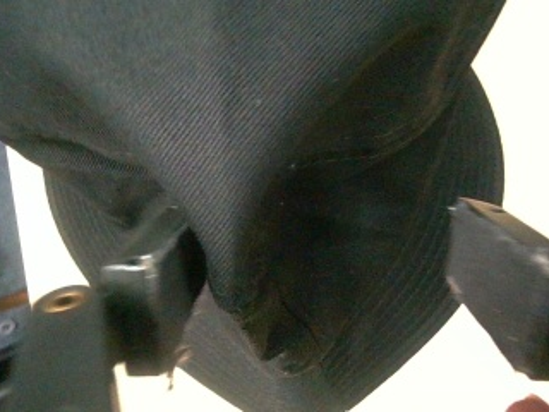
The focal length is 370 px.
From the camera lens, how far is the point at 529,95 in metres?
0.36

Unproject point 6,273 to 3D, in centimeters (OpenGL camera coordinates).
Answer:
(-26.6, -6.7, -37.9)

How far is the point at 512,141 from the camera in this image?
0.36 meters

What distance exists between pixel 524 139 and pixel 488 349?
20.5 cm

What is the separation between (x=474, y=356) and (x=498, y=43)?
1.020 feet

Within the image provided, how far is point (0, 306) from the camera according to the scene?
35.9cm

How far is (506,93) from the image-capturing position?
1.199 feet

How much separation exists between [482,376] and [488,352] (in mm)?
21

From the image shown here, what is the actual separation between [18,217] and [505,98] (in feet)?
1.63

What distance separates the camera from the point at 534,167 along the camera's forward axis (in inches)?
13.86

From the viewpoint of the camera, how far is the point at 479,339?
1.081 ft

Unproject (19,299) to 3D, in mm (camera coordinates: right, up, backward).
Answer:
(-247, -91, -372)

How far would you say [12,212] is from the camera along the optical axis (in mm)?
402

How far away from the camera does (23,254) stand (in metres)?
0.37

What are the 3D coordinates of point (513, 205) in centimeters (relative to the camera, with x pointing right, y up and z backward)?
(23.1, 0.1, -34.8)

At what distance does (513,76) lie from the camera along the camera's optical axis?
36.8 cm
